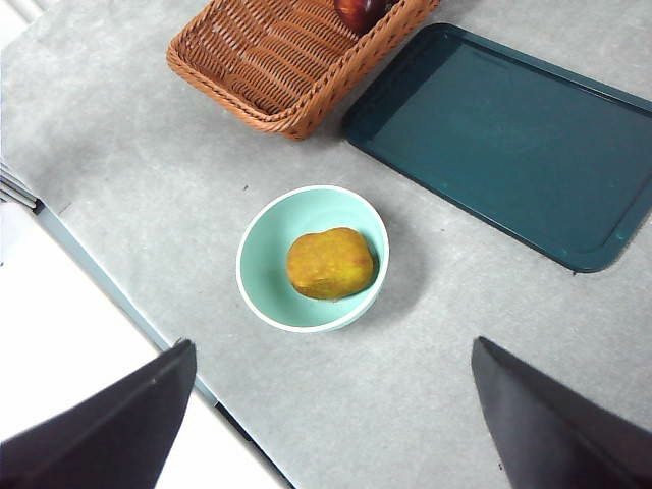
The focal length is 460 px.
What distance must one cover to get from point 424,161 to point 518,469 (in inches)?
13.44

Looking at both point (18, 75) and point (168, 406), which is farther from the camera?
point (18, 75)

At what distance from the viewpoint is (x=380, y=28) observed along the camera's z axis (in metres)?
0.415

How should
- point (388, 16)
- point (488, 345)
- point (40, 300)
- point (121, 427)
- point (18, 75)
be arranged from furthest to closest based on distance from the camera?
1. point (18, 75)
2. point (40, 300)
3. point (388, 16)
4. point (488, 345)
5. point (121, 427)

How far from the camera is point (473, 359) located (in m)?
0.123

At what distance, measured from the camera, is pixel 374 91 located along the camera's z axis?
1.513ft

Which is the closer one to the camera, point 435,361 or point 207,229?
point 435,361

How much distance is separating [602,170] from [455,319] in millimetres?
170

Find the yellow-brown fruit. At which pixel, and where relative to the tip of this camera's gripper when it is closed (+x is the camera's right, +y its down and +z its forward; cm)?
[330, 263], offset (-0.4, -1.4, 22.7)

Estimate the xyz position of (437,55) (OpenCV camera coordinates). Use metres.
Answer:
(0.103, -0.188, 0.461)

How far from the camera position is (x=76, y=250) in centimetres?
47.5

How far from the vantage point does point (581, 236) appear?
354 millimetres

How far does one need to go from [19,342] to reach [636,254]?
540 mm

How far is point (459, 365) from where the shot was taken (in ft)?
1.120

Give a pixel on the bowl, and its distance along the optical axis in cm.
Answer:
(255, 295), 35.9 cm

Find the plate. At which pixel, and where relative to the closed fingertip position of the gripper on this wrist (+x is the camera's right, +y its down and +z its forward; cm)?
(498, 144), offset (14.3, -11.7, 28.1)

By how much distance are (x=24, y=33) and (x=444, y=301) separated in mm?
708

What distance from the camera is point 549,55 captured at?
1.421 ft

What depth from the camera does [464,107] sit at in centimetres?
42.9

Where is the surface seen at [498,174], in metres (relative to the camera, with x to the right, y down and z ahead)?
(0.140, -0.058, 0.392)
